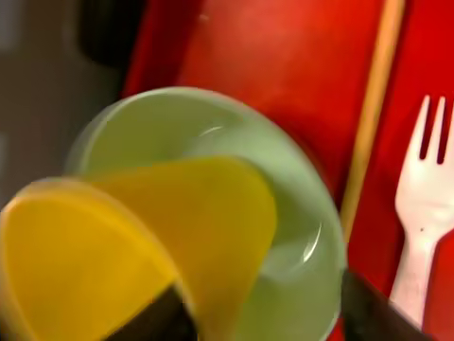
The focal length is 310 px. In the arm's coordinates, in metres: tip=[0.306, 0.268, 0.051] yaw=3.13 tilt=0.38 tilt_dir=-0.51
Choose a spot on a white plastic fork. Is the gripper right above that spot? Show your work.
White plastic fork: pixel (432, 194)
Going straight down, the gripper lands at: (305, 223)
Error right in the image ≈ 0.049 m
Error up in the image ≈ 0.020 m
Image right, in the arm's axes = (cos(yaw), sin(yaw)) = (cos(3.13), sin(3.13)) = (-1.000, 0.012)
Image up, in the arm's axes = (-sin(yaw), cos(yaw)) = (-0.012, -1.000)
Move = error right · image right + error up · image up = 0.049 · (-1.000, 0.012) + 0.020 · (-0.012, -1.000) = (-0.049, -0.019) m
Goal = tip + move = (0.306, 0.268) + (-0.049, -0.019) = (0.257, 0.249) m
Distance to move = √((-0.049)² + (-0.019)²) = 0.053 m
Lined up (within 0.02 m)? 0.053 ≥ 0.02, so no
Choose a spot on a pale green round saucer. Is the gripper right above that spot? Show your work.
Pale green round saucer: pixel (288, 242)
Going straight down, the gripper lands at: (305, 223)
Error right in the image ≈ -0.008 m
Error up in the image ≈ -0.010 m
Image right, in the arm's axes = (cos(yaw), sin(yaw)) = (cos(3.13), sin(3.13)) = (-1.000, 0.012)
Image up, in the arm's axes = (-sin(yaw), cos(yaw)) = (-0.012, -1.000)
Move = error right · image right + error up · image up = -0.008 · (-1.000, 0.012) + (-0.010) · (-0.012, -1.000) = (0.008, 0.010) m
Goal = tip + move = (0.306, 0.268) + (0.008, 0.010) = (0.314, 0.278) m
Distance to move = √(0.008² + 0.010²) = 0.013 m
Lined up (within 0.02 m)? 0.013 < 0.02, so yes
